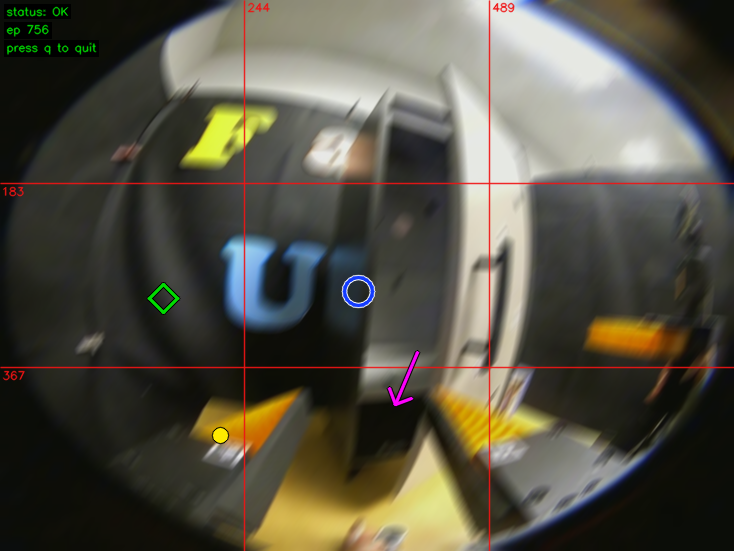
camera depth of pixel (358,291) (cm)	36.8
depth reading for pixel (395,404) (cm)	65.0
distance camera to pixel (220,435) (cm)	7.5
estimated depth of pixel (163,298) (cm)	57.8
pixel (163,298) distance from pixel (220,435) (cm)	76.8
